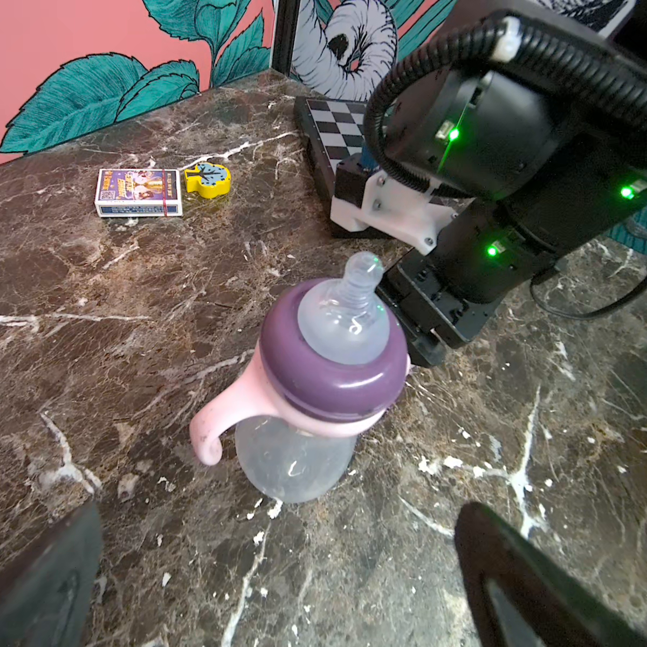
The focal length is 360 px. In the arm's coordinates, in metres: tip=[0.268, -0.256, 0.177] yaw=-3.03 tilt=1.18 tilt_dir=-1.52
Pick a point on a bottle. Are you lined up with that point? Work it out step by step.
Bottle: pixel (319, 383)
Going straight down, the gripper lands at: (238, 591)
Offset right in the picture ≈ 0.021 m
Offset up in the picture ≈ 0.049 m
Picture right, in the arm's axes = (cos(yaw), sin(yaw)) = (cos(-3.03), sin(-3.03)) = (-0.994, -0.111)
Picture up, in the arm's axes = (-sin(yaw), cos(yaw)) = (0.111, -0.994)
Move = offset right * picture right + offset up * picture up = 0.021 * (-0.994, -0.111) + 0.049 * (0.111, -0.994) = (-0.015, -0.051) m
New position = tip + move = (0.268, -0.256) + (-0.015, -0.051) = (0.253, -0.307) m
Length of the move = sqrt((-0.015)^2 + (-0.051)^2) = 0.053 m
Lined up (within 0.02 m)? 0.053 >= 0.02, so no
